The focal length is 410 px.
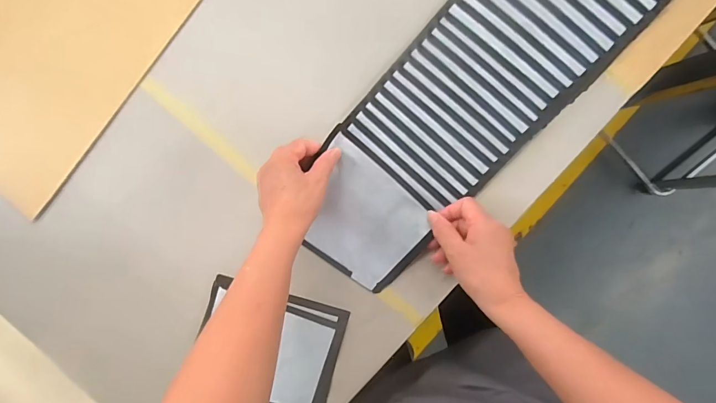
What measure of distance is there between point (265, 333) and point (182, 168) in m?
0.29

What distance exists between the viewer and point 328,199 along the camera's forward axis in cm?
48.5

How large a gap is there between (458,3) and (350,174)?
0.748 ft

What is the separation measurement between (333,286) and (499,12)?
0.37m

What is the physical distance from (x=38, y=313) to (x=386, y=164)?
51.7cm

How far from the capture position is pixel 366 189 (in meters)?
0.48

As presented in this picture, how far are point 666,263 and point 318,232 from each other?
116.9 centimetres

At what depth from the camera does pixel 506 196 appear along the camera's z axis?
462 mm

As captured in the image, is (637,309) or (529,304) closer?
(529,304)

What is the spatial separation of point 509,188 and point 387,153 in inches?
5.68

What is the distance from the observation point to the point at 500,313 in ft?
1.26

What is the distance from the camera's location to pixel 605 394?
320mm

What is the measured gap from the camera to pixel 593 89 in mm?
452

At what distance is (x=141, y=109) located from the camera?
0.50 m

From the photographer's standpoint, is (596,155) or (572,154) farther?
(596,155)

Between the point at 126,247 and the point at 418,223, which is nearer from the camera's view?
the point at 418,223

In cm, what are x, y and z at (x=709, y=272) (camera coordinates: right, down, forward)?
(105.8, 21.3, 122.4)

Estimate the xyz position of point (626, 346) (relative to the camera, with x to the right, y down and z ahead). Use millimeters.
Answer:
(830, 448, 1258)

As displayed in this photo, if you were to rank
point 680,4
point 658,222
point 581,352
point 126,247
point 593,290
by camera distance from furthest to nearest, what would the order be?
point 593,290 > point 658,222 > point 126,247 > point 680,4 > point 581,352

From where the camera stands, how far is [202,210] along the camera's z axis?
53.7 cm

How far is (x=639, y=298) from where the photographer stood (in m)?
1.22

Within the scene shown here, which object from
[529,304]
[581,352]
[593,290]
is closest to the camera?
[581,352]

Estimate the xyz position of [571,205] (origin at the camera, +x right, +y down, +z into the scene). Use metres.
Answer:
(0.630, 0.012, 1.199)
